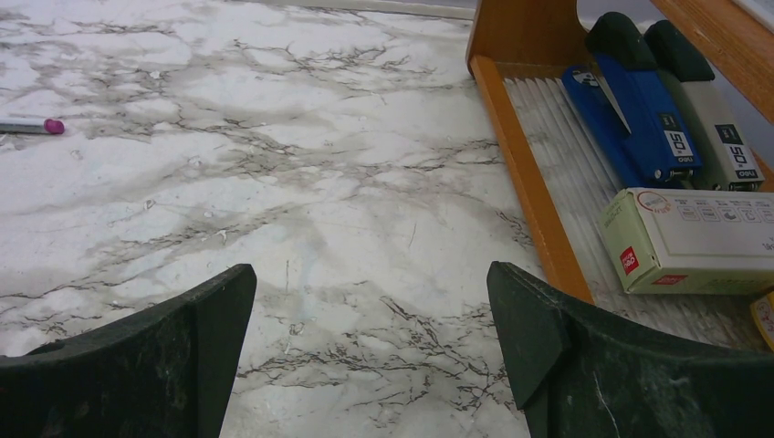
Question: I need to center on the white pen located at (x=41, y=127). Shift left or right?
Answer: left

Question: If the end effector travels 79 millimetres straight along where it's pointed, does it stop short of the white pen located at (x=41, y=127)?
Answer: yes

